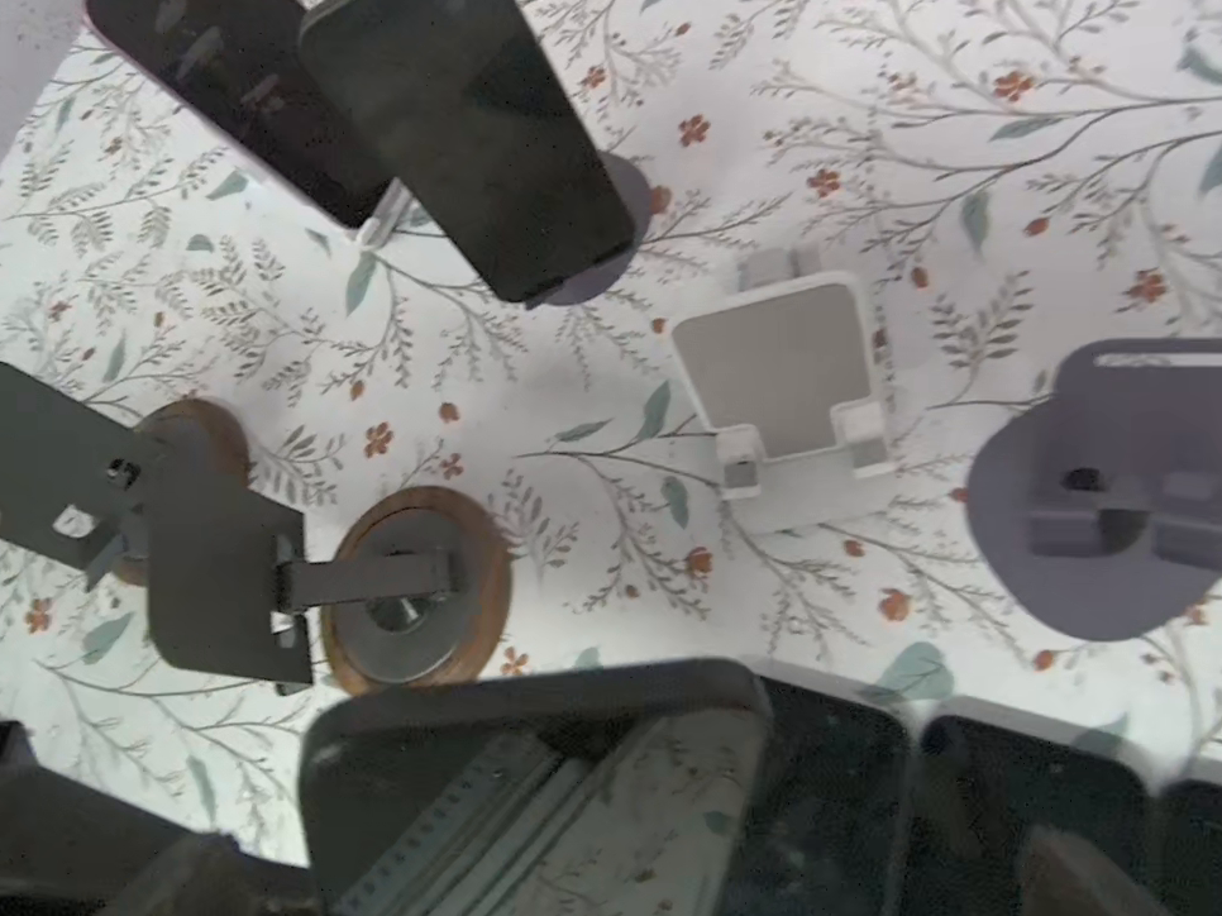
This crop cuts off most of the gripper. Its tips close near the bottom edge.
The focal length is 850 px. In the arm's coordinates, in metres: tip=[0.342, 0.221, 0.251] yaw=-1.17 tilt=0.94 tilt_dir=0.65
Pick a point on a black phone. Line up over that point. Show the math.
Black phone: pixel (420, 46)
Where the gripper would land: (739, 861)
Offset right in the image ≈ -0.100 m
Offset up in the image ≈ 0.228 m
Image right, in the arm's axes = (cos(yaw), sin(yaw)) = (cos(-1.17), sin(-1.17)) = (0.390, -0.921)
Image up, in the arm's axes = (-sin(yaw), cos(yaw)) = (0.921, 0.390)
Move = offset right × image right + offset up × image up = -0.100 × (0.390, -0.921) + 0.228 × (0.921, 0.390) = (0.171, 0.181) m
Goal = tip + move = (0.342, 0.221) + (0.171, 0.181) = (0.513, 0.402) m
Length of the move = √(0.171² + 0.181²) = 0.249 m
Lined up already (within 0.02 m)? 0.249 ≥ 0.02, so no
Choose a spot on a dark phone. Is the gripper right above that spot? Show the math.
Dark phone: pixel (192, 14)
Where the gripper would land: (739, 861)
Offset right in the image ≈ -0.236 m
Offset up in the image ≈ 0.311 m
Image right, in the arm's axes = (cos(yaw), sin(yaw)) = (cos(-1.17), sin(-1.17)) = (0.390, -0.921)
Image up, in the arm's axes = (-sin(yaw), cos(yaw)) = (0.921, 0.390)
Move = offset right × image right + offset up × image up = -0.236 × (0.390, -0.921) + 0.311 × (0.921, 0.390) = (0.194, 0.339) m
Goal = tip + move = (0.342, 0.221) + (0.194, 0.339) = (0.536, 0.560) m
Length of the move = √(0.194² + 0.339²) = 0.391 m
Lined up (within 0.02 m)? 0.391 ≥ 0.02, so no
